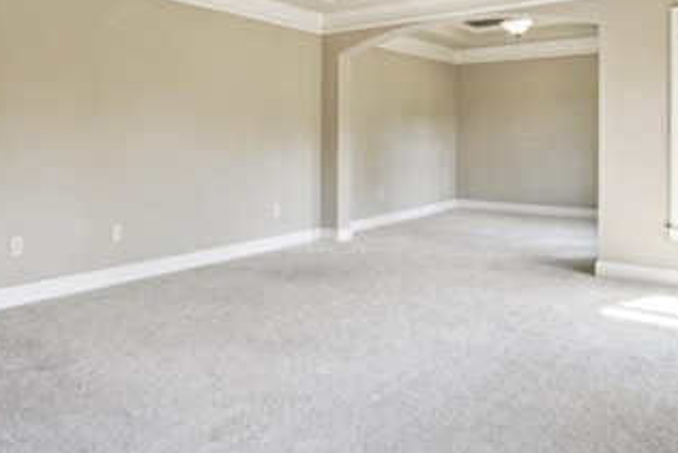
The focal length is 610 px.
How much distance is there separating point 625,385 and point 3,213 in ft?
12.8

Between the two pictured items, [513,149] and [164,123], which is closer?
[164,123]

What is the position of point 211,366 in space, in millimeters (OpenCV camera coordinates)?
(-711, 741, 3355)

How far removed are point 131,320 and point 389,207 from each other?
219 inches

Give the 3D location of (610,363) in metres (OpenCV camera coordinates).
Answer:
(1.42, 0.71, 3.78)

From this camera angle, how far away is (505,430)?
2886 millimetres

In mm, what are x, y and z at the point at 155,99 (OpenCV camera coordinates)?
(-1620, -1108, 5091)

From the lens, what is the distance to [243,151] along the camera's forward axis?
6.17 meters

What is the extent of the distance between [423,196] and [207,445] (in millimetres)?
7773

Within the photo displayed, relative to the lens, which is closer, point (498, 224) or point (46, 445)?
point (46, 445)

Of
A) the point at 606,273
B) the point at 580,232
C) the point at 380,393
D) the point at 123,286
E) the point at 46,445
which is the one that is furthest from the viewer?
the point at 580,232

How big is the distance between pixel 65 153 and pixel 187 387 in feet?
7.66

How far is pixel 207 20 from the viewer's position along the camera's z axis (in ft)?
18.2

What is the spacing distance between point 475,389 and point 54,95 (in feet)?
11.2

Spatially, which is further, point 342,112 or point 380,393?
point 342,112

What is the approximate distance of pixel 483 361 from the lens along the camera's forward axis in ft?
12.1

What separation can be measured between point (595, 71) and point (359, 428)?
8.50 m

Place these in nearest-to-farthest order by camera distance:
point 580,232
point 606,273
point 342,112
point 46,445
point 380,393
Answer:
point 46,445
point 380,393
point 606,273
point 342,112
point 580,232

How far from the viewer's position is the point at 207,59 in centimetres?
558

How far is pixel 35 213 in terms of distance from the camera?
4.26 meters

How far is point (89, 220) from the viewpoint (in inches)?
184

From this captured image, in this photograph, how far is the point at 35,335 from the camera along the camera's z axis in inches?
142

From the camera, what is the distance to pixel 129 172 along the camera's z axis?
4958 millimetres
